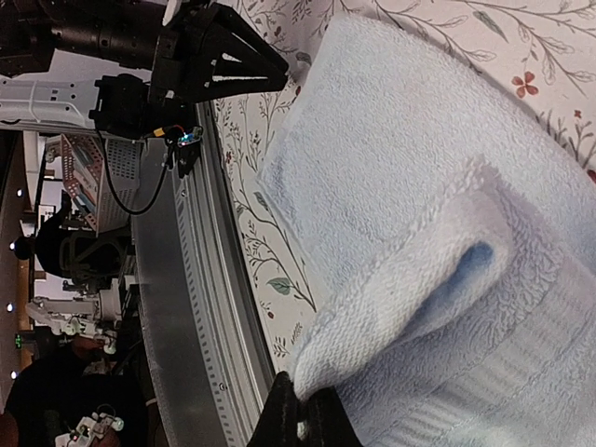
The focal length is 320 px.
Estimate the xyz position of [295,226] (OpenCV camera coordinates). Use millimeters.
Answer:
(-3, 4, 250)

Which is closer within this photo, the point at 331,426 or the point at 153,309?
the point at 331,426

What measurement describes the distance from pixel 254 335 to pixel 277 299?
59 millimetres

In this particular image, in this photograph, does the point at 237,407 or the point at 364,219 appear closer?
the point at 364,219

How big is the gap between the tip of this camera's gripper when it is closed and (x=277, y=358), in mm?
185

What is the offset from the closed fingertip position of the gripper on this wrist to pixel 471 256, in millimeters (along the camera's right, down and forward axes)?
(59, -40, 6)

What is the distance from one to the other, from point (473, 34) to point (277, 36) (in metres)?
0.209

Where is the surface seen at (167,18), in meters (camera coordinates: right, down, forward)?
(-0.092, -0.142, 0.177)

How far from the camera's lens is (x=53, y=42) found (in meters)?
0.175

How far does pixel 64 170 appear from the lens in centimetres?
79.8

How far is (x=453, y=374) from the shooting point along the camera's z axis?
0.115 metres

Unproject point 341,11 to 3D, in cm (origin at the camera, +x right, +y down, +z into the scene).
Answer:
(3.4, -16.9, 21.6)

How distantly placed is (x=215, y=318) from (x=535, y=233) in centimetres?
34.2

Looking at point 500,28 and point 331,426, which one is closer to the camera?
point 331,426

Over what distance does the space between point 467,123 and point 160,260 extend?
56.3cm

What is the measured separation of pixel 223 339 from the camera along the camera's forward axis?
344 millimetres

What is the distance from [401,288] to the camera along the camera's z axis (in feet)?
0.275

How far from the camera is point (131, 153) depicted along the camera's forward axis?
0.733 meters

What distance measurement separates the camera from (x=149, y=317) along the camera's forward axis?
0.661 meters

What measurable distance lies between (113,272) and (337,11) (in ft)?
8.380

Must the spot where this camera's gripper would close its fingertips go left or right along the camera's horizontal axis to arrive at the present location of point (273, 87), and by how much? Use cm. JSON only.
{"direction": "left", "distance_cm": 2.3}

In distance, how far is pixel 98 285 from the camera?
85.99 inches

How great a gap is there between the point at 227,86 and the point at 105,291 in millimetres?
994

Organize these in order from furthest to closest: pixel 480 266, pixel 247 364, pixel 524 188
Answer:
pixel 247 364 → pixel 524 188 → pixel 480 266

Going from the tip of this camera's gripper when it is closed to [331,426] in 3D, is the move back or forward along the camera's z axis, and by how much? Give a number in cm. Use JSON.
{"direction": "back", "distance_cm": 3.1}

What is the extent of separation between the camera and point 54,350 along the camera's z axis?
855 mm

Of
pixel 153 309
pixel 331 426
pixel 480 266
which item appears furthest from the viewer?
pixel 153 309
